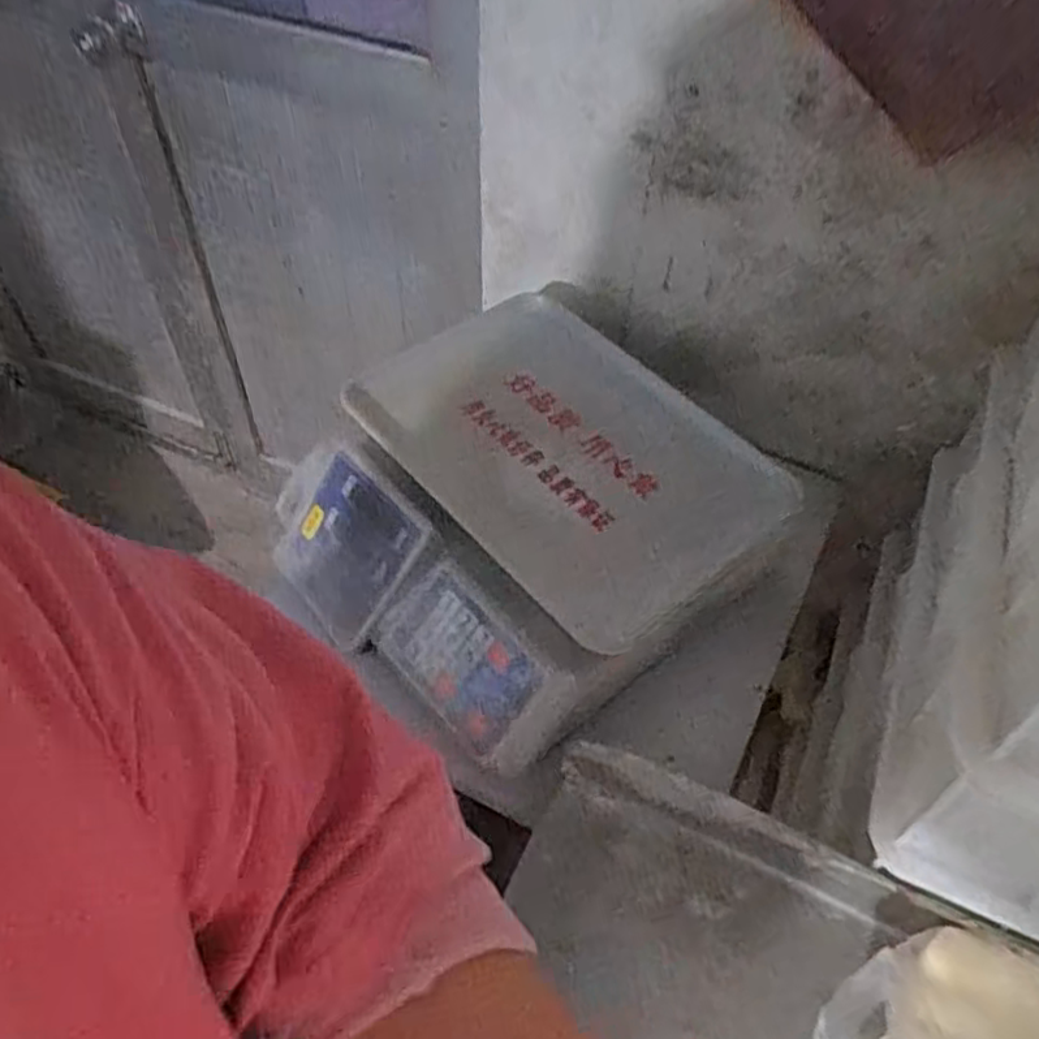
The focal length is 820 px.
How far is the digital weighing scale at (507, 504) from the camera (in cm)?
69.2
